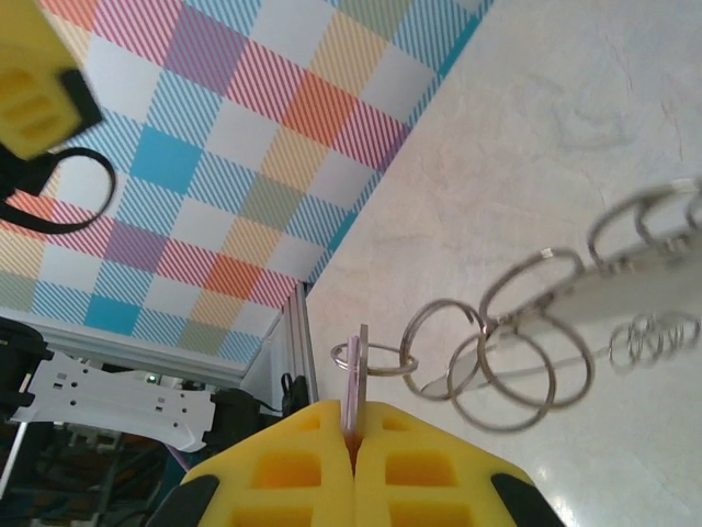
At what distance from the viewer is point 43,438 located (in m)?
2.996

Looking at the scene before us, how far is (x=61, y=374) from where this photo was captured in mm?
439

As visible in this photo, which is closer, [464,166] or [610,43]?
[610,43]

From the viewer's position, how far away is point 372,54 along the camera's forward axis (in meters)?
0.615

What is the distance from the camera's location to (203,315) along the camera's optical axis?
855mm

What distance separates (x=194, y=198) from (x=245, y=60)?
231 millimetres

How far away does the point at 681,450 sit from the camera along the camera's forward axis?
22.7cm

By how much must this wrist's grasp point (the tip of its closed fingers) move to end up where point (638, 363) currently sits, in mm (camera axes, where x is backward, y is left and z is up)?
(-166, -176, -25)

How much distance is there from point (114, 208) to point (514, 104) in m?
0.606

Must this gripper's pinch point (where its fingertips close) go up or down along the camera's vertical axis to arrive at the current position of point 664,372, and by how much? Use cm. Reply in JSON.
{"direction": "down", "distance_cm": 2.7}

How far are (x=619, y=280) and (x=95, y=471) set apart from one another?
374.5 centimetres

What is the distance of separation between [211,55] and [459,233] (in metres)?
0.414

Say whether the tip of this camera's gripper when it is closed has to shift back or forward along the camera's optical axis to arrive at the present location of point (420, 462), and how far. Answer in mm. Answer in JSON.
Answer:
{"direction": "back", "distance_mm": 22}

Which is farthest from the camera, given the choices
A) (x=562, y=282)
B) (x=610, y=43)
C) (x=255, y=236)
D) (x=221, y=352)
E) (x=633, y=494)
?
(x=221, y=352)

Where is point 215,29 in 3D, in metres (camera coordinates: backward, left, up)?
(-0.564, 0.172, 0.311)

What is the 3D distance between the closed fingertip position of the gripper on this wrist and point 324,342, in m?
0.569

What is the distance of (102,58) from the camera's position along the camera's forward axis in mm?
564

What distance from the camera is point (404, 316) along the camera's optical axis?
0.491m

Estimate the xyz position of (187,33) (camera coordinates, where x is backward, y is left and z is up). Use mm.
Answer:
(-563, 209, 305)

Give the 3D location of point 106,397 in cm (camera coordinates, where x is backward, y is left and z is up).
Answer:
(-46.0, 25.7, -14.3)

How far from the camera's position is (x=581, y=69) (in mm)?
375

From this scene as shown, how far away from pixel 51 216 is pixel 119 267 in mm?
132

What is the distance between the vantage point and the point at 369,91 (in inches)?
25.41

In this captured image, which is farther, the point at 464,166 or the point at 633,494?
the point at 464,166

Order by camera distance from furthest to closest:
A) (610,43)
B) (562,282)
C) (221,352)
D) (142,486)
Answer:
(142,486) > (221,352) > (610,43) > (562,282)

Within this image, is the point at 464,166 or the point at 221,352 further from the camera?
the point at 221,352

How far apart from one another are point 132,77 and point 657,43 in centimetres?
59.4
